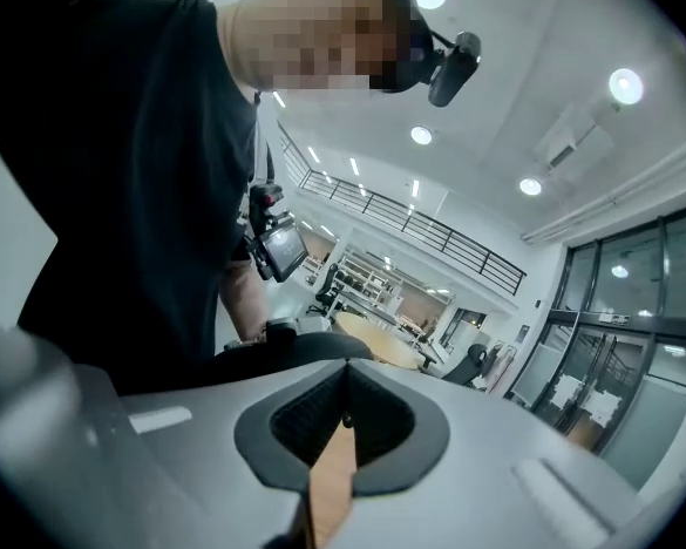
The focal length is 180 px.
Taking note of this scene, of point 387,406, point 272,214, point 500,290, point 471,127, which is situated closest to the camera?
point 387,406

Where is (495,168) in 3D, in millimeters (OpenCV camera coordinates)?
(3265, -2297, 2747)

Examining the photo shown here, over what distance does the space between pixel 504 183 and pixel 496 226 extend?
116.6 centimetres

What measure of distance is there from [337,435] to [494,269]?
16.009 feet

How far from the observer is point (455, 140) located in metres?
2.786

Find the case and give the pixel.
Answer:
(313, 346)

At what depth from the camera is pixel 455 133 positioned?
104.29 inches

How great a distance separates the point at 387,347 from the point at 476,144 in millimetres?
4177

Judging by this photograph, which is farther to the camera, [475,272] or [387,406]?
[475,272]

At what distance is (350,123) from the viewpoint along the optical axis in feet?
11.598

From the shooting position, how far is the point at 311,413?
75mm

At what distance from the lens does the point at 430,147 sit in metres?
3.232

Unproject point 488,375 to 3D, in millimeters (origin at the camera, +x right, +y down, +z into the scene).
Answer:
(3168, 2238, 2903)

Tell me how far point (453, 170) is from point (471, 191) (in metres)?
0.742

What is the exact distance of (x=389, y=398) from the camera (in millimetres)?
69

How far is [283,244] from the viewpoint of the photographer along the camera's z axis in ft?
1.017

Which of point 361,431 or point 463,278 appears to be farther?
point 463,278

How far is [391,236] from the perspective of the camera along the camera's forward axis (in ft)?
14.577
